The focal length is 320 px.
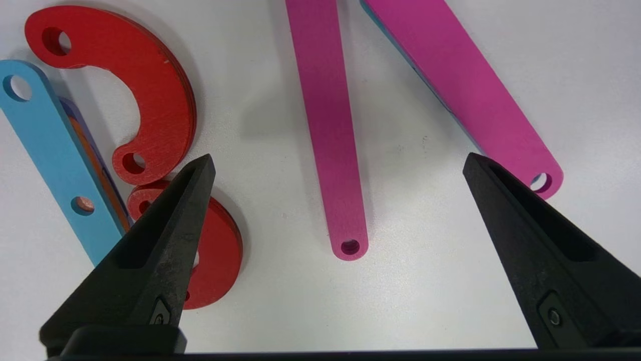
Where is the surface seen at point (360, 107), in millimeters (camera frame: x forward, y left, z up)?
(138, -19, 30)

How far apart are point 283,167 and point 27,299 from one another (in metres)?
0.162

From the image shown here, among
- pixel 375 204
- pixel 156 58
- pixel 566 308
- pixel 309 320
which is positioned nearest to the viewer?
pixel 566 308

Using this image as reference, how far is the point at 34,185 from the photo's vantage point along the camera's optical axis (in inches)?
5.89

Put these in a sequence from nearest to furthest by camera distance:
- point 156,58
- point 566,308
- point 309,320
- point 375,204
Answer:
point 566,308
point 156,58
point 375,204
point 309,320

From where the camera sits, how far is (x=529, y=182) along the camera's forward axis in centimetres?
14.6

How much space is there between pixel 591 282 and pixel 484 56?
0.095 metres

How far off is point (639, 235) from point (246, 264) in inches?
8.00

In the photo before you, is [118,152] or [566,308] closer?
[566,308]

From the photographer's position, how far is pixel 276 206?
0.156 meters

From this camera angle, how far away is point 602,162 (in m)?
0.149

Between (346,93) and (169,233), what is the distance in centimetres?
8.4

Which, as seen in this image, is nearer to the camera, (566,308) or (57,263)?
(566,308)

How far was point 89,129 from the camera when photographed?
139 millimetres

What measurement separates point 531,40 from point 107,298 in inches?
6.46

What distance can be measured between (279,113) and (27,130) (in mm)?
99

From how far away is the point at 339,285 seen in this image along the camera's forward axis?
175mm

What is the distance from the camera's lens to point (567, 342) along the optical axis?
7.3 centimetres

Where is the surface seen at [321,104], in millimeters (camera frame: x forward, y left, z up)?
(132, -2, 30)

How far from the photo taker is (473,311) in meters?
0.184

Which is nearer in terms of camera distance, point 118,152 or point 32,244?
point 118,152

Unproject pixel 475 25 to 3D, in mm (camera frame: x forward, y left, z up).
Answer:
(126, -62, 60)

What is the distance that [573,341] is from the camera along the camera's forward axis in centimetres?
7.0
